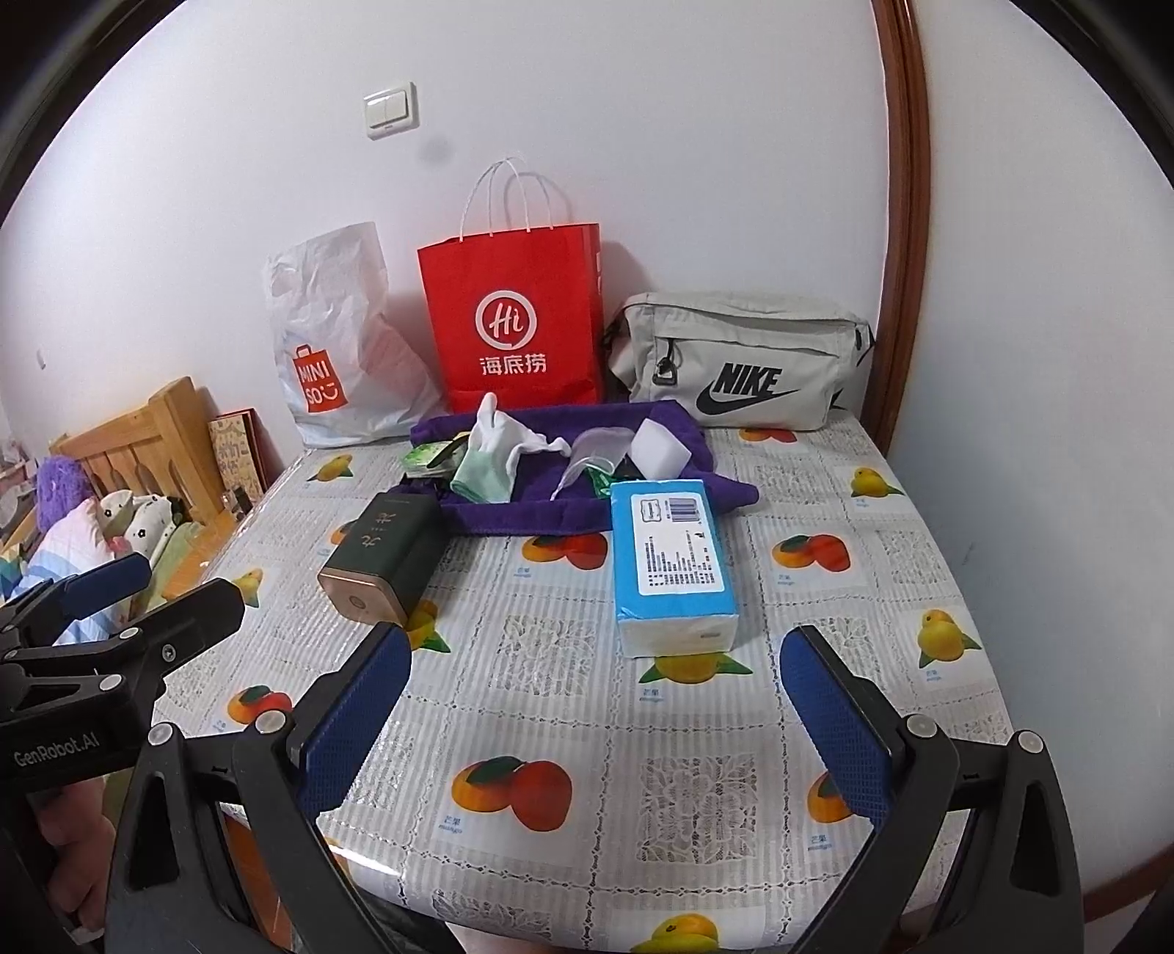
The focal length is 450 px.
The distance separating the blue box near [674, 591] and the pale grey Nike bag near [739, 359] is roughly 36.8 cm.
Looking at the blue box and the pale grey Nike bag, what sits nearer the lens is the blue box.
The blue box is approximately 8.7 cm in width.
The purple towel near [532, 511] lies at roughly 44.2 cm from the camera.
